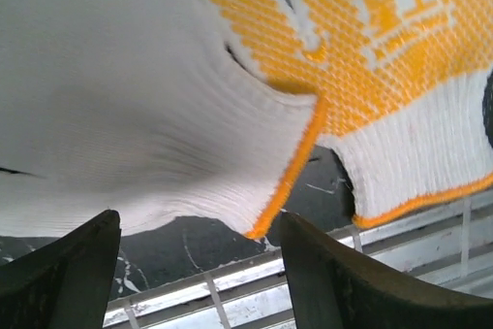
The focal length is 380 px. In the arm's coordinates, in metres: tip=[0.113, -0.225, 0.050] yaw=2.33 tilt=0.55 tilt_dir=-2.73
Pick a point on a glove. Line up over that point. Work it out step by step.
Glove: pixel (392, 26)
Going straight down, the gripper lands at: (185, 187)
Gap right in the image ~ 0.094 m
Gap up in the image ~ 0.072 m
Image right, in the arm's axes = (cos(yaw), sin(yaw)) = (cos(2.33), sin(2.33)) = (-0.688, 0.725)
Image up, in the arm's axes = (-sin(yaw), cos(yaw)) = (-0.725, -0.688)
Move = gap right * image right + gap up * image up = 0.094 * (-0.688, 0.725) + 0.072 * (-0.725, -0.688) = (-0.117, 0.019) m
New position = tip + move = (0.113, -0.225) + (-0.117, 0.019) = (-0.004, -0.206) m
Distance to move = sqrt((-0.117)**2 + 0.019**2) = 0.119 m
Already lined up (within 0.02 m)? 0.119 >= 0.02, so no
